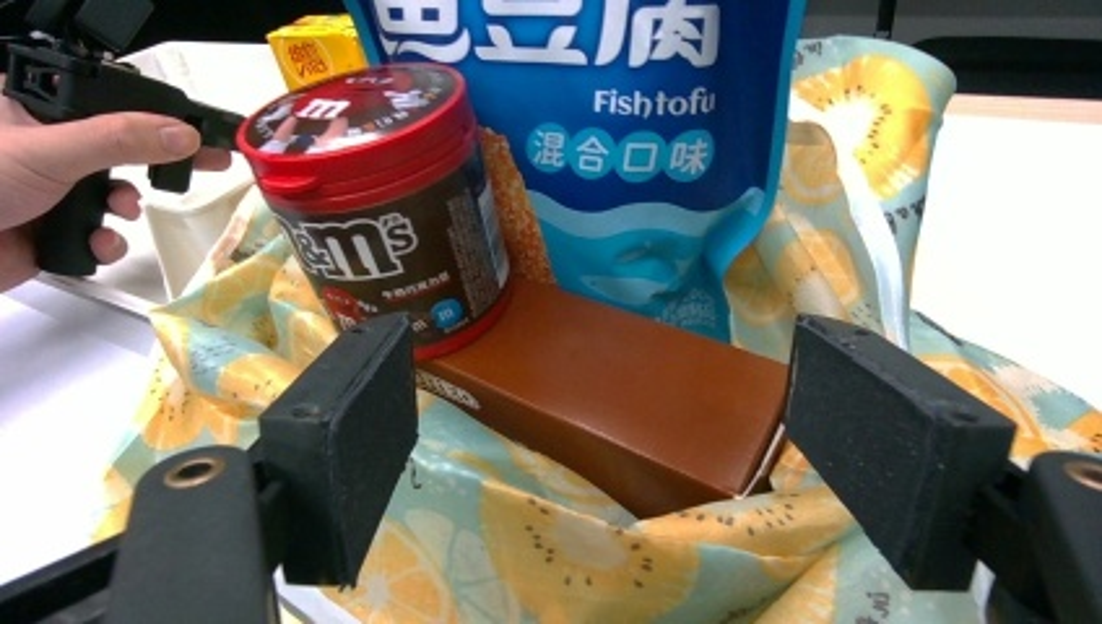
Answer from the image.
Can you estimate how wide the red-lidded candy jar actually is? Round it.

0.06 metres.

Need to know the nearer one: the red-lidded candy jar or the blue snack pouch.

The red-lidded candy jar.

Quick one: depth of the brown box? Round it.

0.16 metres.

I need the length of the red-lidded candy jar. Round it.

0.09 metres.

